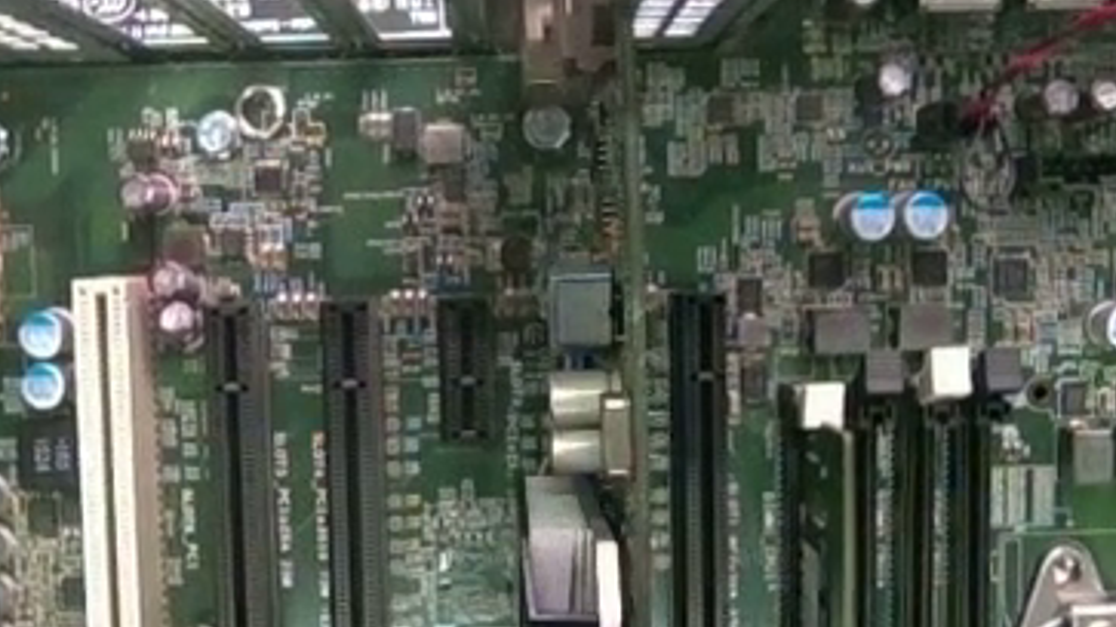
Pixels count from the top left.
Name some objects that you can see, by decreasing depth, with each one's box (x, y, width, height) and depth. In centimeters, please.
- blue silver capacitor: [18, 363, 50, 49]; 21.1 cm
- blue silver capacitor: [15, 307, 59, 56]; 21.0 cm
- blue silver capacitor: [836, 191, 62, 52]; 20.8 cm
- blue silver capacitor: [895, 191, 58, 52]; 20.8 cm

